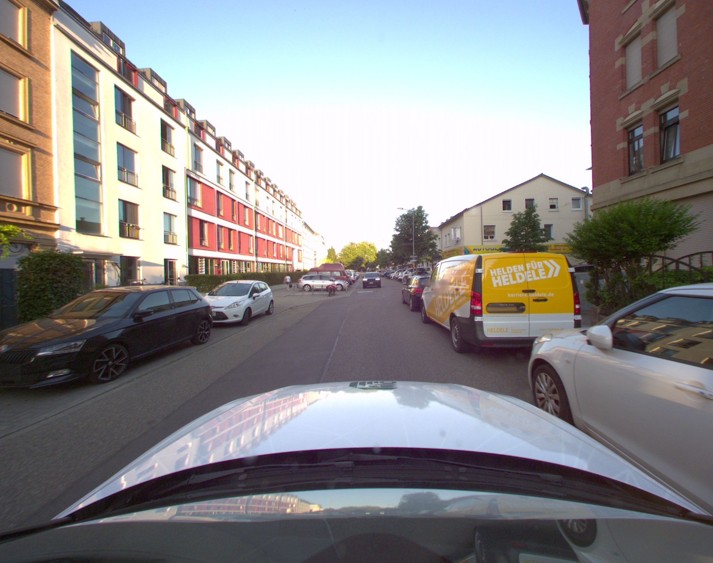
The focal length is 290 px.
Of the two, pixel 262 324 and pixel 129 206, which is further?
pixel 129 206

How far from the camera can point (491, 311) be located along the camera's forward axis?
4.62 m

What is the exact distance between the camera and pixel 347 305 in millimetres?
14112

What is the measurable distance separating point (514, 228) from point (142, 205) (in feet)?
99.6

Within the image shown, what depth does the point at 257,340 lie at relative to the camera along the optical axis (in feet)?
24.8

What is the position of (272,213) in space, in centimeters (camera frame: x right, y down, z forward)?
(-1354, -1091, 4713)

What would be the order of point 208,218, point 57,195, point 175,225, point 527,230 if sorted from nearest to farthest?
point 57,195 < point 175,225 < point 527,230 < point 208,218

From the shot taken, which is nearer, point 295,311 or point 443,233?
point 295,311

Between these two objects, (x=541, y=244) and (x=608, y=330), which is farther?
(x=541, y=244)

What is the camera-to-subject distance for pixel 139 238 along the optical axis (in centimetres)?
2025

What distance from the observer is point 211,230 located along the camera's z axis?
29451 millimetres

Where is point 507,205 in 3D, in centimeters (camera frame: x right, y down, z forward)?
(1774, -880, 3291)

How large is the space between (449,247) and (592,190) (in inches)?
944

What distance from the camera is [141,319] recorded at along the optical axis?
5545 millimetres

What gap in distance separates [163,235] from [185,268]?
141 inches

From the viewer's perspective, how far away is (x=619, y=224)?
5.40 meters

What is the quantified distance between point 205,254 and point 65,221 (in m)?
13.0

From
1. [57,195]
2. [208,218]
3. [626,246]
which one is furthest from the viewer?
[208,218]

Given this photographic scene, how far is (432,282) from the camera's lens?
7.76 metres

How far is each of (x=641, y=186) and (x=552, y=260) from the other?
37.2 feet

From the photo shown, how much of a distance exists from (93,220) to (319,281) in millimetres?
14935

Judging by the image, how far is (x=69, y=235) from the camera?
51.5ft

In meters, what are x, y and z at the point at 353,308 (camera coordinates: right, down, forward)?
(-0.11, 1.16, 12.67)
